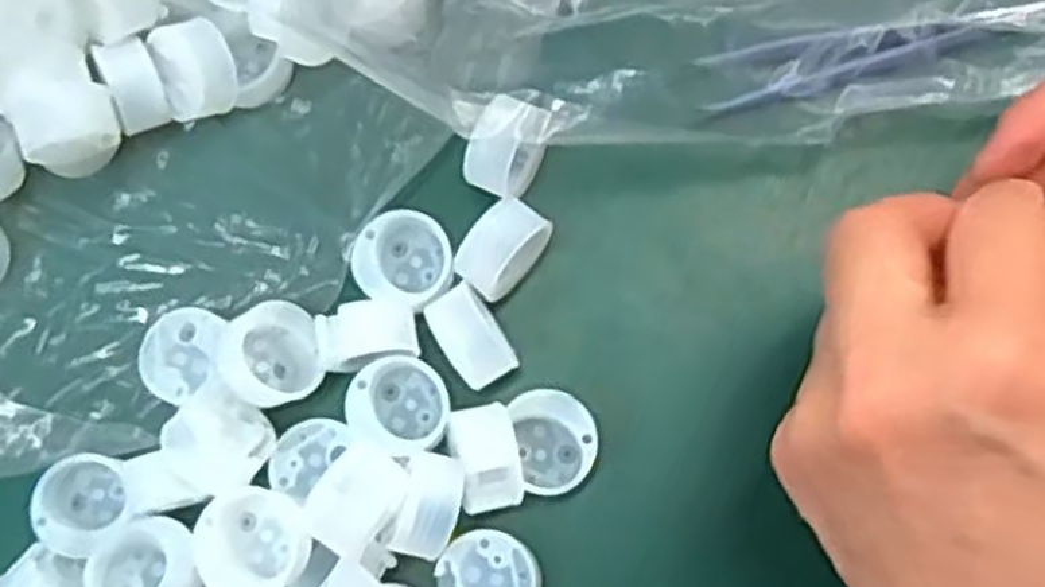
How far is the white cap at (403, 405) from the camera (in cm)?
29.0
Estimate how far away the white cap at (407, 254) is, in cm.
29.9
